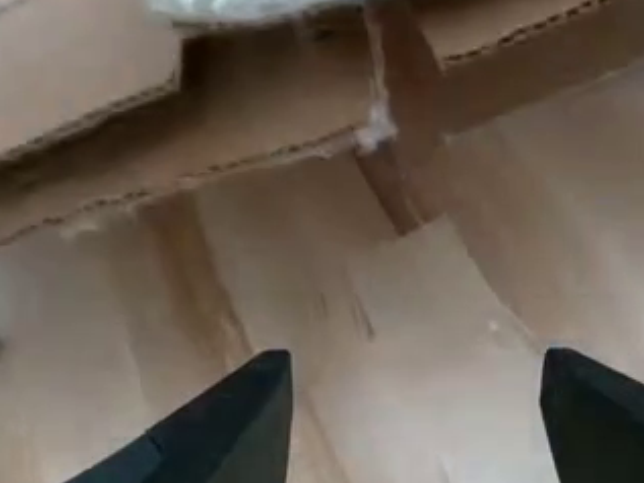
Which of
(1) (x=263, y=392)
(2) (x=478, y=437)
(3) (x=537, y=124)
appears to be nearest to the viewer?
(1) (x=263, y=392)

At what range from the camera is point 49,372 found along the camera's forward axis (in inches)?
10.64

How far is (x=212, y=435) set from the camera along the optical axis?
7.4cm

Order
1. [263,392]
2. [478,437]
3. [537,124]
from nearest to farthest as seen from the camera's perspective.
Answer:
[263,392]
[478,437]
[537,124]

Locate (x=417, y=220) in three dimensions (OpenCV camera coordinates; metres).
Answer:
(0.037, -0.008, 0.257)

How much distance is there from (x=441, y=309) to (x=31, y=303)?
0.176 metres

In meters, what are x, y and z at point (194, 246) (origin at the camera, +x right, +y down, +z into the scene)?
(-0.053, 0.002, 0.282)

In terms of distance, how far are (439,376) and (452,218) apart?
0.063 metres

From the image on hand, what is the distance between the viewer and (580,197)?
0.797ft

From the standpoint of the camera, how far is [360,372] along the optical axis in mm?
233

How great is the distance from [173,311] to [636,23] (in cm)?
22.7

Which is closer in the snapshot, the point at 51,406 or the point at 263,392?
the point at 263,392

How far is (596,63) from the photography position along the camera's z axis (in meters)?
0.271

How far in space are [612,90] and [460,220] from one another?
0.084m

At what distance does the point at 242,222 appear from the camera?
282 mm

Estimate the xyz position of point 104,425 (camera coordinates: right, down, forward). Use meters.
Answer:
(-0.081, 0.069, 0.251)

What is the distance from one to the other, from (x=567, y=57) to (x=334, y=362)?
0.161 m

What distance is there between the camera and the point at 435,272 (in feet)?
0.801

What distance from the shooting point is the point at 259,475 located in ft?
0.273

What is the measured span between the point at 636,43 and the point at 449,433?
7.07 inches

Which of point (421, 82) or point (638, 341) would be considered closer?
point (638, 341)

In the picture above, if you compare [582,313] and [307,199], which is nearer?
[582,313]

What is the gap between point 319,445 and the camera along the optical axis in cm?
22.4
